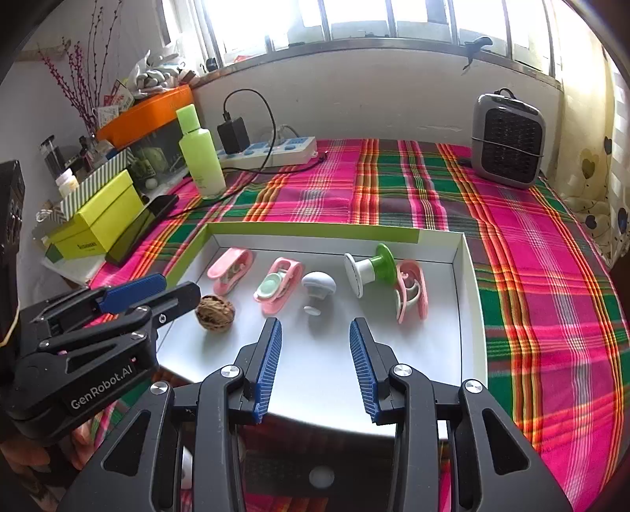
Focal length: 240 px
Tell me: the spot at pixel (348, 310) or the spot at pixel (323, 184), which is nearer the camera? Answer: The spot at pixel (348, 310).
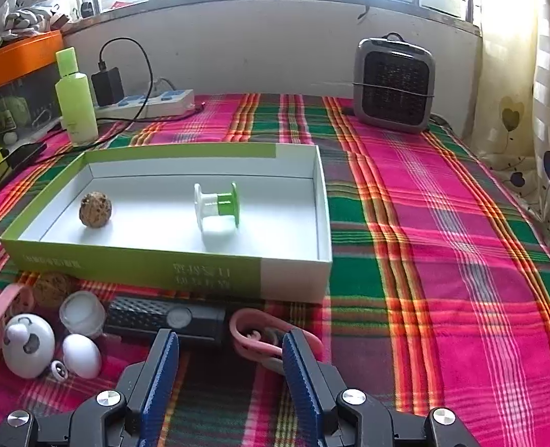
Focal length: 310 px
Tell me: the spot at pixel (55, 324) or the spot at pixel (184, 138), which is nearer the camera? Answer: The spot at pixel (55, 324).
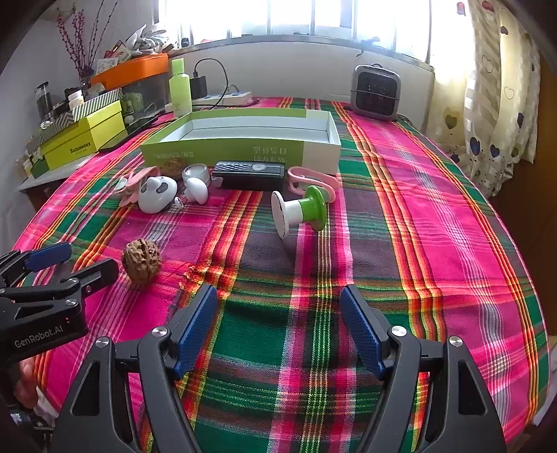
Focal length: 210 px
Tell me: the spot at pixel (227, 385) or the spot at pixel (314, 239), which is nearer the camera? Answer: The spot at pixel (227, 385).
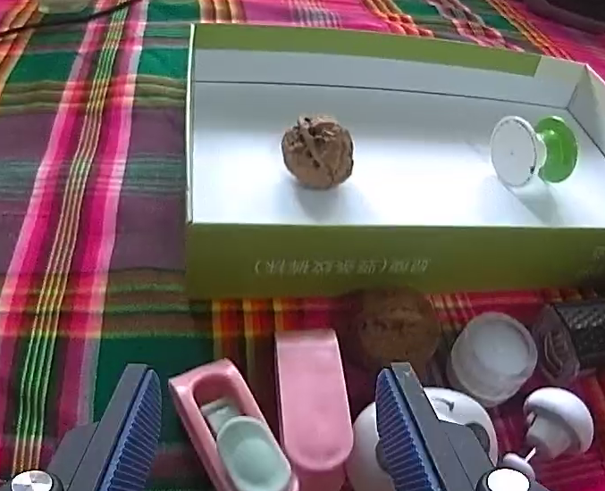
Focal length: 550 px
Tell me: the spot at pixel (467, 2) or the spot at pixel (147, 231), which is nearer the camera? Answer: The spot at pixel (147, 231).
